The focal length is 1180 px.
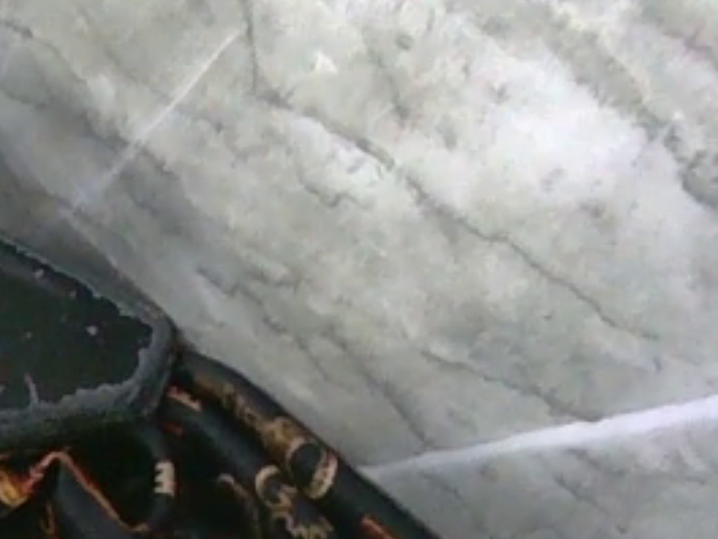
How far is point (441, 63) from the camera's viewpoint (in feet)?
0.296

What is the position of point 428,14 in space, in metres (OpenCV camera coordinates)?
(0.004, -0.018, 0.089)

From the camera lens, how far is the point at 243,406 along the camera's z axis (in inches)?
4.97

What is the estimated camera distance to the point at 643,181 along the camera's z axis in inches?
3.33

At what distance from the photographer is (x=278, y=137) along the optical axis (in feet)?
0.346

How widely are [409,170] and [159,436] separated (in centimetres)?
4.7

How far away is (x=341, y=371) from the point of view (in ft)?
0.383

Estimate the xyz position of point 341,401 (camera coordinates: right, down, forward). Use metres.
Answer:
(-0.002, 0.013, 0.119)

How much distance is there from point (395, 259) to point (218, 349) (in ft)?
0.107

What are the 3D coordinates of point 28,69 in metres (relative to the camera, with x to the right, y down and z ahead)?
(-0.036, -0.022, 0.125)

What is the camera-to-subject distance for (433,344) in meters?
0.106

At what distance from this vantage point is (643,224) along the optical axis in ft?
0.284

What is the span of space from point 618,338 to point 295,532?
0.145 feet

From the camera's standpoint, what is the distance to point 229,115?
108 mm

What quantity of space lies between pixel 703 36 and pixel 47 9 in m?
0.067

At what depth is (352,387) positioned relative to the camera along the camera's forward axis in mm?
117

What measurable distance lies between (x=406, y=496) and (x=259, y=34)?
0.160ft

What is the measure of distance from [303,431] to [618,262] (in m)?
0.046
